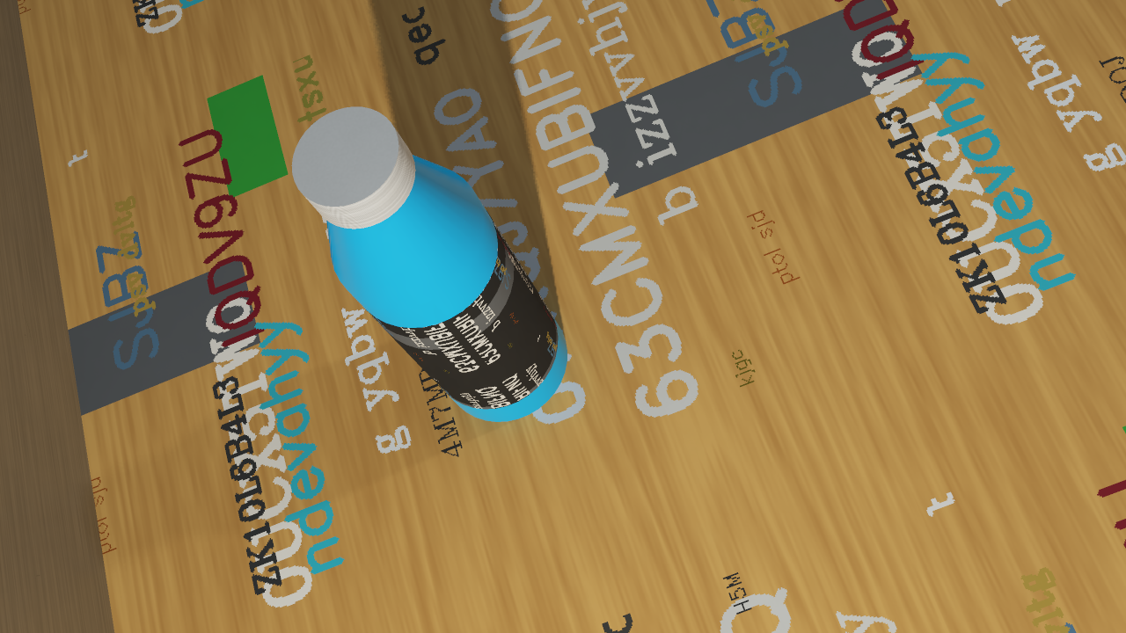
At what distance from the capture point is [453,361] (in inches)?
16.14

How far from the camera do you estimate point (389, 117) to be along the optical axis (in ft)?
1.740

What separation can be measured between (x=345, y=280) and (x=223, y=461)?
14.6 centimetres

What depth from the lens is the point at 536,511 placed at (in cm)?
45.0

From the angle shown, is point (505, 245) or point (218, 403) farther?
point (218, 403)

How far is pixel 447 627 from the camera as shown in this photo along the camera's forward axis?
1.449 ft

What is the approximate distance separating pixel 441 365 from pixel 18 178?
0.779ft

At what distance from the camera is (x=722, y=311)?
463 millimetres

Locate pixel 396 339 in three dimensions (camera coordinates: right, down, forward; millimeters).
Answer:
(-53, 7, 406)

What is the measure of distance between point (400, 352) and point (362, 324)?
2.1 cm

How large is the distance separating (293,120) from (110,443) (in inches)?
5.99

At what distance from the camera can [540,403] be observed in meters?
0.463

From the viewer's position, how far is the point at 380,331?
0.493 metres

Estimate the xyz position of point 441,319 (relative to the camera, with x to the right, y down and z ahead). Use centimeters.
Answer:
(-3.6, 0.1, 38.1)

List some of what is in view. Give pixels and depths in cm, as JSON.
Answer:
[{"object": "bottle", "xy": [430, 265], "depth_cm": 36.2}]

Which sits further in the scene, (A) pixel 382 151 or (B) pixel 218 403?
(B) pixel 218 403

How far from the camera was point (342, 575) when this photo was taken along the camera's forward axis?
45.8 cm

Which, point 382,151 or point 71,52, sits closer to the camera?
point 382,151
